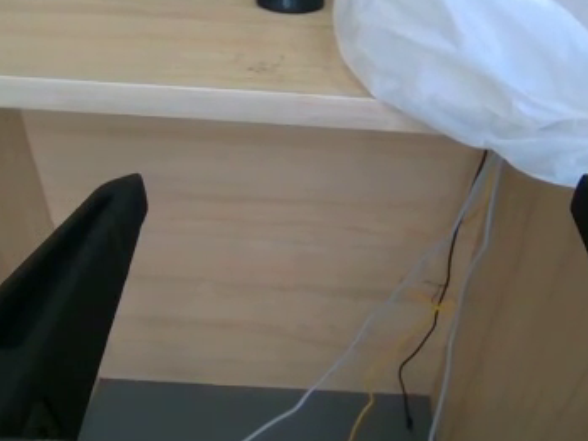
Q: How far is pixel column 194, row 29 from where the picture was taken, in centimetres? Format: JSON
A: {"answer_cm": 36.6}
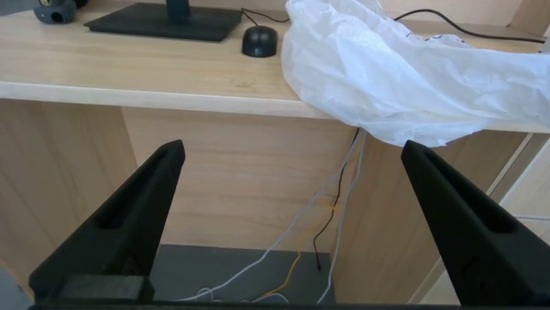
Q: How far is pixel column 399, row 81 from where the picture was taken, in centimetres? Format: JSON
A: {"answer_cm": 22.6}
